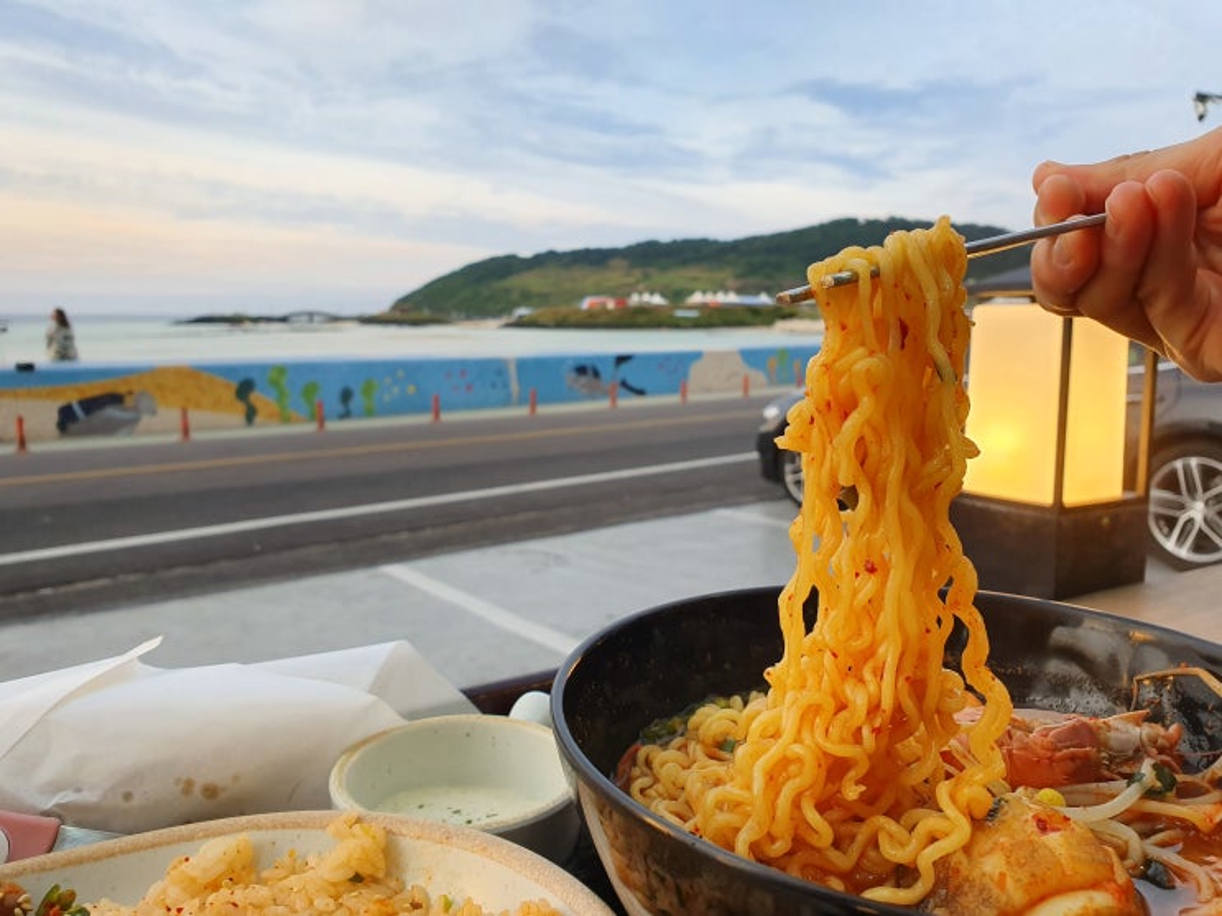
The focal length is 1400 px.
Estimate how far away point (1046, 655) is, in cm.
51.8
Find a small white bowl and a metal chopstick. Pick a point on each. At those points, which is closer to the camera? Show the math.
Small white bowl: at (466, 780), depth: about 59.4 cm
Metal chopstick: at (971, 254), depth: about 47.9 cm
Compare the depths: 47.9 < 59.4
Answer: metal chopstick
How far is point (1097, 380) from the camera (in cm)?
131.1
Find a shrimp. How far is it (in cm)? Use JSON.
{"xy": [1081, 747], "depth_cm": 46.6}
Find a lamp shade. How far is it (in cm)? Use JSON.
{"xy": [1046, 407], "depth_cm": 128.0}
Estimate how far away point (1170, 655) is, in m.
0.488
